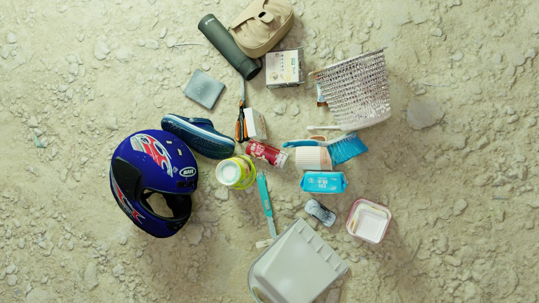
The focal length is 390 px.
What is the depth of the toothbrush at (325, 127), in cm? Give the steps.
Edges: (306, 128), (340, 128)
Actual size across the view ≈ 10.6 cm
Size in pixels = 340 - 306 = 34 px
Depth = focal length × actual size / size in pixels = 390 × 10.6 / 34 = 121.6 cm
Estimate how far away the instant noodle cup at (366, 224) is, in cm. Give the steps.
Edges: (349, 214), (387, 228)
Actual size across the view ≈ 11.7 cm
Size in pixels = √((387 - 349)² + (228 - 214)²) = 40 px
Depth = focal length × actual size / size in pixels = 390 × 11.7 / 40 = 114.1 cm
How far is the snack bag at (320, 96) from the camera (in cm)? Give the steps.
Edges: (316, 82), (319, 106)
Actual size across the view ≈ 7.4 cm
Size in pixels = √((319 - 316)² + (106 - 82)²) = 24 px
Depth = focal length × actual size / size in pixels = 390 × 7.4 / 24 = 120.2 cm
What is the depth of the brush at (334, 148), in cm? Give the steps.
Edges: (283, 147), (357, 137)
Actual size across the view ≈ 20.7 cm
Size in pixels = √((357 - 283)² + (147 - 137)²) = 75 px
Depth = focal length × actual size / size in pixels = 390 × 20.7 / 75 = 107.6 cm
